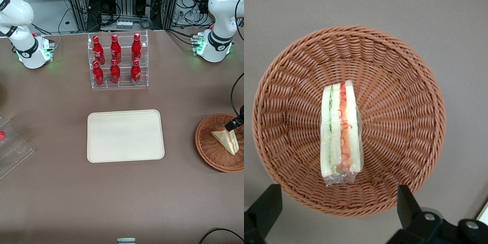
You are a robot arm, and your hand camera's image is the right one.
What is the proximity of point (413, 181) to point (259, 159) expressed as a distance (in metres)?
0.28

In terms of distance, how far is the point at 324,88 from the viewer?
324mm

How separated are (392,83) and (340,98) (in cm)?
9.7

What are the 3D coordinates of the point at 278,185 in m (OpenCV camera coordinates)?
(-0.064, 0.046, 0.139)

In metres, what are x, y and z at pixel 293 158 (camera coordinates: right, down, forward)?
(-0.127, 0.064, 0.336)

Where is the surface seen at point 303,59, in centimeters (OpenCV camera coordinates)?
(-9.6, -9.6, 29.7)

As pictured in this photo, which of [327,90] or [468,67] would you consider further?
[468,67]

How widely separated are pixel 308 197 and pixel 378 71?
0.780 ft

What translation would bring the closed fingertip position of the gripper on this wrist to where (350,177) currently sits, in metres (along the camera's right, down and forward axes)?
(0.003, 0.010, 0.068)

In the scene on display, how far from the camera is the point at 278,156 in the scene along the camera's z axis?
316 mm

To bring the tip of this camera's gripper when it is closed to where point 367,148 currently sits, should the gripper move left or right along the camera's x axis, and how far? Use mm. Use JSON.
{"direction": "right", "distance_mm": 23}

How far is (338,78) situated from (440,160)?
231 millimetres

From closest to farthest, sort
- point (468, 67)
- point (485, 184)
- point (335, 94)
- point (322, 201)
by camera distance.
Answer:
1. point (335, 94)
2. point (322, 201)
3. point (468, 67)
4. point (485, 184)

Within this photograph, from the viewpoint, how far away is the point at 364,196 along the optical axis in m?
0.33

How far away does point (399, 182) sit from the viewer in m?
0.32

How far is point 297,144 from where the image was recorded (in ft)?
1.11

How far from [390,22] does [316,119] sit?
0.20 m

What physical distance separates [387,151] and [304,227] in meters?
0.22

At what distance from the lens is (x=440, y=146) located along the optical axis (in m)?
0.30

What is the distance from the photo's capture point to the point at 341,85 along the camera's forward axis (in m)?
0.30

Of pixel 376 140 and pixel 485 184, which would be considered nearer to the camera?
pixel 376 140

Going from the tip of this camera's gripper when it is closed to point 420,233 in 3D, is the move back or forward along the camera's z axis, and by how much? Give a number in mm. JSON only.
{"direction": "back", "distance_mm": 71}

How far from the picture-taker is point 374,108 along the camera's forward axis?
0.33 meters

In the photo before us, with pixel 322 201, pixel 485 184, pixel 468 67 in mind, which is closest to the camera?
pixel 322 201

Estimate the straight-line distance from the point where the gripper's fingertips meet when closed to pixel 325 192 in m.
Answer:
0.19

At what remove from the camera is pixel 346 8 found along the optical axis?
1.066 ft

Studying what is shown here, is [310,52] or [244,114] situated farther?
[244,114]
